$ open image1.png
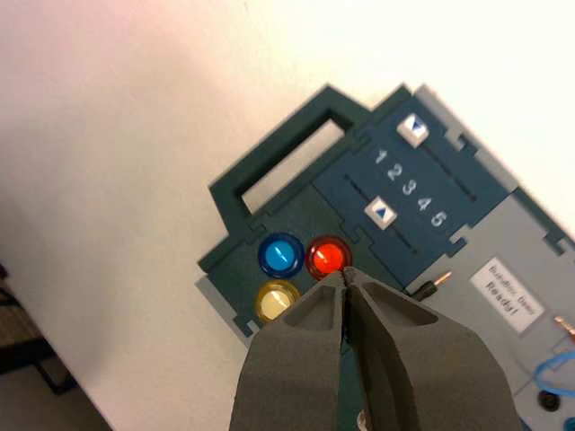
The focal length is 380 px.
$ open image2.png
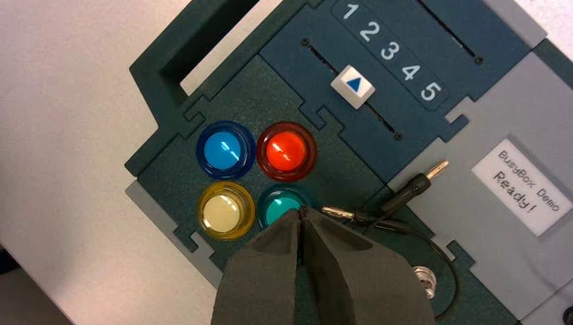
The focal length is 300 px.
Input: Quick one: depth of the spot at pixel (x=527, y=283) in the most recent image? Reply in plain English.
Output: About 15.8 cm.
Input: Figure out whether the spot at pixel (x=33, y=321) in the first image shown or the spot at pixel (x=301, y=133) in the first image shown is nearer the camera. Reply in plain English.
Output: The spot at pixel (x=301, y=133) in the first image shown is in front.
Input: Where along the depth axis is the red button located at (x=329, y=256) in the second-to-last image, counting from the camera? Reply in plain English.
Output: Close to 26.0 cm.
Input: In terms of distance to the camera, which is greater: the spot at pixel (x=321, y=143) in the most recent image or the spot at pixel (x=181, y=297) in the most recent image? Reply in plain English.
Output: The spot at pixel (x=181, y=297) in the most recent image is farther.
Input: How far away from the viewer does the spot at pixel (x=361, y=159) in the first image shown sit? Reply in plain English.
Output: I'd say 27.2 cm.
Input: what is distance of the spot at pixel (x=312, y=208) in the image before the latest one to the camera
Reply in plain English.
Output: Depth: 27.4 cm.
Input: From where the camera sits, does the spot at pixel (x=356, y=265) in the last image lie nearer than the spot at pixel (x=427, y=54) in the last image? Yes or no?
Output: yes
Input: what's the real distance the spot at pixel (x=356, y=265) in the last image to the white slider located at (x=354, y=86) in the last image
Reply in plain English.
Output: It comes to 9.4 cm.
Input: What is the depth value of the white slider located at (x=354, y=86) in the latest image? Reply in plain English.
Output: Depth: 14.7 cm.
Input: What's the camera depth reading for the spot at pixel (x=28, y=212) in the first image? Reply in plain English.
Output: About 40.7 cm from the camera.
